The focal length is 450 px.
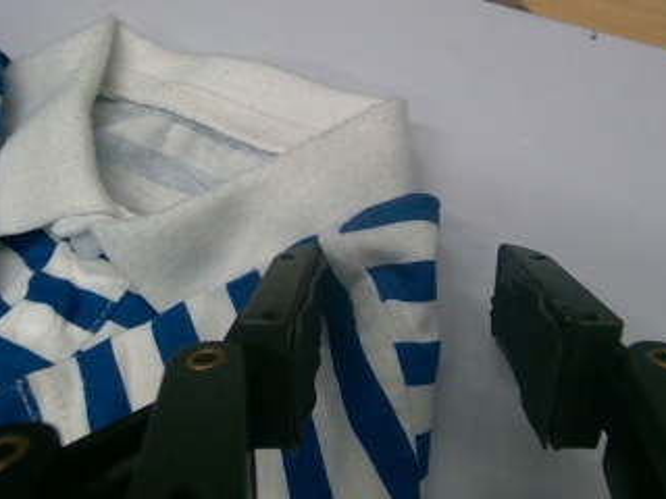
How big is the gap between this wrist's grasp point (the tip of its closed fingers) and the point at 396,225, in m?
0.030

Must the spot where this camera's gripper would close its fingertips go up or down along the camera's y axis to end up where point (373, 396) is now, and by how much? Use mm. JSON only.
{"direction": "down", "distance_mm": 19}

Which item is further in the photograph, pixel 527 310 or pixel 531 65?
pixel 531 65

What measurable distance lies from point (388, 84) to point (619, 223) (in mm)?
85

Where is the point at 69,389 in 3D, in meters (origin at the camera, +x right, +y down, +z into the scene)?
(-0.059, 0.031, 0.106)

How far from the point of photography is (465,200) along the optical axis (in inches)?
5.05

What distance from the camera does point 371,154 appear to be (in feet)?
0.378

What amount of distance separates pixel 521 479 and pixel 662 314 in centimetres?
5.5

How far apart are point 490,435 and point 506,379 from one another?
1.4cm

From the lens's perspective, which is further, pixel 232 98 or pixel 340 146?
pixel 232 98

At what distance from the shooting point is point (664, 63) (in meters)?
0.144

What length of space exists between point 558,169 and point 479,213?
2.9cm

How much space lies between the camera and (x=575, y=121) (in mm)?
137

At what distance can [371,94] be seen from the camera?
0.151 m

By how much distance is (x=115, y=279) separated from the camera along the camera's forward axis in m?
0.122

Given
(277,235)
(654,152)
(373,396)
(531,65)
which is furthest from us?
(531,65)

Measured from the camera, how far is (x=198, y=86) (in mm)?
141

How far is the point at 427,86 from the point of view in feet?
0.492

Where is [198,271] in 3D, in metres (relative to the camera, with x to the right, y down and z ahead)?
(-0.033, 0.005, 0.115)

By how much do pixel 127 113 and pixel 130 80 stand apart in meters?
0.014

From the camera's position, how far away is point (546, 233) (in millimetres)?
121

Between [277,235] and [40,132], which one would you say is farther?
[40,132]

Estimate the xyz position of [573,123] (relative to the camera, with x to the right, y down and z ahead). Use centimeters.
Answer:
(7.6, -4.0, 13.7)

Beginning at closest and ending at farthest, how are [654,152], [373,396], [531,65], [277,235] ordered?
1. [373,396]
2. [277,235]
3. [654,152]
4. [531,65]

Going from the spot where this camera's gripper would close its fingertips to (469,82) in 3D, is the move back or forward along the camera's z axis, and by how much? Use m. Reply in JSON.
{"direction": "forward", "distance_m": 0.038}

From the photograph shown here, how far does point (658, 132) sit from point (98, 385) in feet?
0.553

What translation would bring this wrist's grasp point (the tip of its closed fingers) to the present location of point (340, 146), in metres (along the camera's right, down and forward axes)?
(-0.016, -0.033, 0.004)
